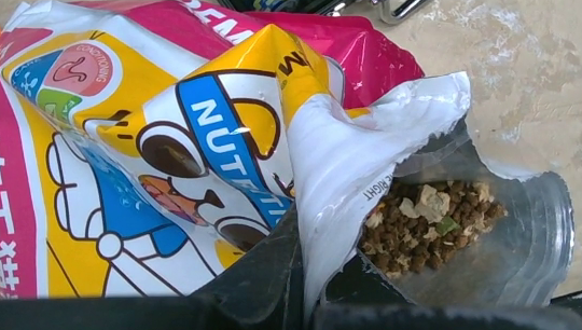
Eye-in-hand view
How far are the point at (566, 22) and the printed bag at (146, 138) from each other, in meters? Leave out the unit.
0.390
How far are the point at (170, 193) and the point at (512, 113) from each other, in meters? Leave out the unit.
0.324
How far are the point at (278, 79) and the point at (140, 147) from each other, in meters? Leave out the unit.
0.045
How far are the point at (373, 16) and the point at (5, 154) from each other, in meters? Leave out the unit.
0.285
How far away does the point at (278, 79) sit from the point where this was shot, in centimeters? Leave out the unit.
12.6
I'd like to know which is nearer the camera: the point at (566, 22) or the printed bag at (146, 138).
printed bag at (146, 138)
